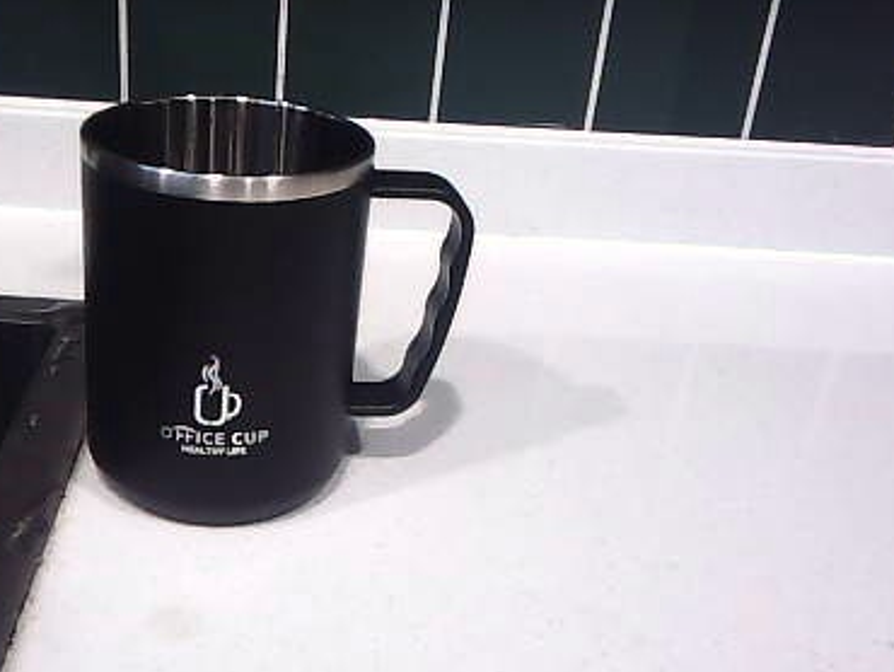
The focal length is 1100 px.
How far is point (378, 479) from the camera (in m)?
0.356
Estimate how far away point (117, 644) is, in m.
0.284
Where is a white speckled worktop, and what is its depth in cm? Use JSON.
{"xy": [660, 542], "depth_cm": 33.3}
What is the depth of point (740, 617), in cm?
30.4
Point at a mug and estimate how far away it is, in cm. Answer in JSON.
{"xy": [221, 315], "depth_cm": 29.1}
